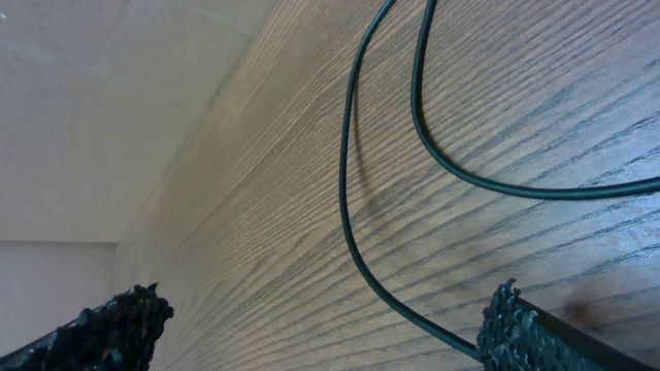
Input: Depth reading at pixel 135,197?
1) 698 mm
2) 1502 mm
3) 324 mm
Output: 1)
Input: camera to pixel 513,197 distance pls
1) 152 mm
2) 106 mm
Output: 1)
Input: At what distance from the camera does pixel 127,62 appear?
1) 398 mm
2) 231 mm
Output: 1)
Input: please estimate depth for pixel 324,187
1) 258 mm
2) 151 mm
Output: 1)
